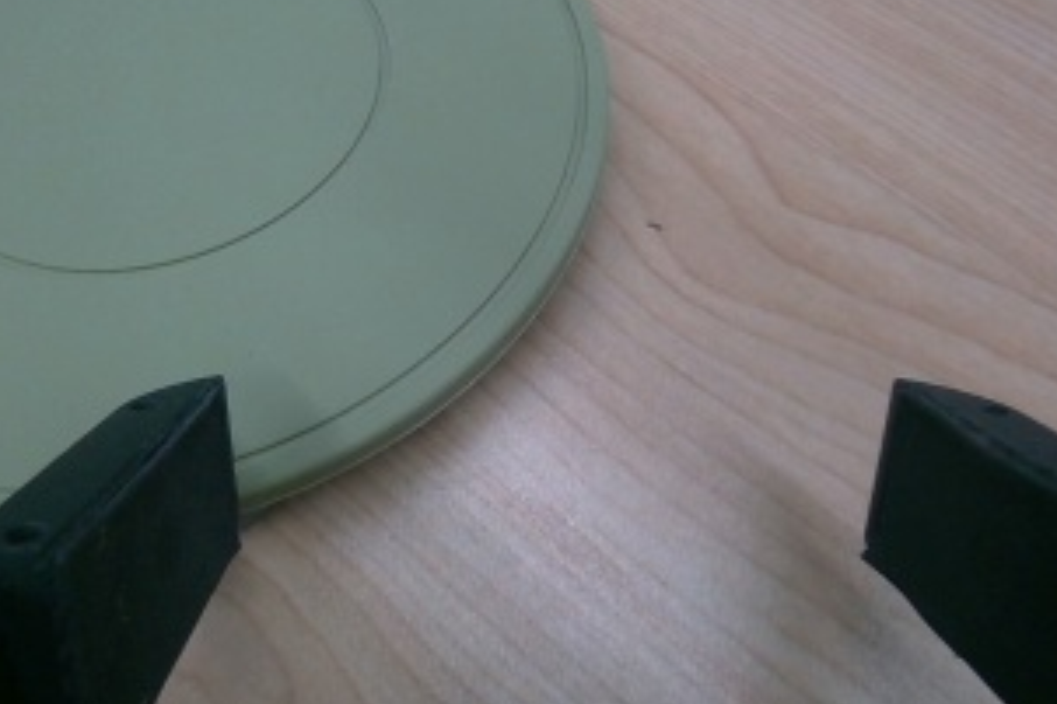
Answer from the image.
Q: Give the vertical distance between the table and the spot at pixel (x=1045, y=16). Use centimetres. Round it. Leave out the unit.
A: 0
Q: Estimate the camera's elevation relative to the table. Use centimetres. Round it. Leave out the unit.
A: 11
